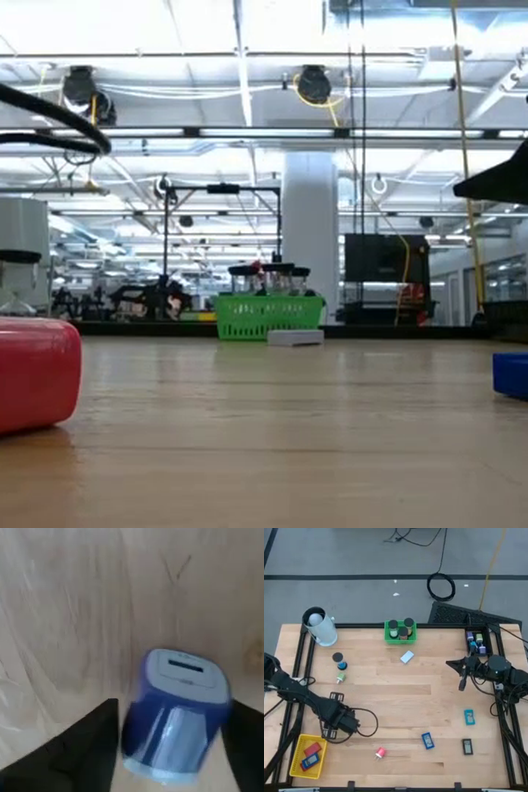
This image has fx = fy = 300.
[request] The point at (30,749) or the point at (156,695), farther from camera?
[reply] The point at (30,749).
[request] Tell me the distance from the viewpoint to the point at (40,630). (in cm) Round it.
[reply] Roughly 11 centimetres.
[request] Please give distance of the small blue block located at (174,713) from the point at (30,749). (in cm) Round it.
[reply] Roughly 9 centimetres.
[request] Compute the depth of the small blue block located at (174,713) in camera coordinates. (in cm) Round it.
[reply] Roughly 9 centimetres.
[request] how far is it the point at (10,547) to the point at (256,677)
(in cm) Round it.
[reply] Roughly 9 centimetres.
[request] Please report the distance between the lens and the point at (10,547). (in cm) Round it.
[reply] Roughly 9 centimetres.
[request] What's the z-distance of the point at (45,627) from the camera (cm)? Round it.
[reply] Roughly 11 centimetres.
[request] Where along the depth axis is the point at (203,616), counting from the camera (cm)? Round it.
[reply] Roughly 10 centimetres.
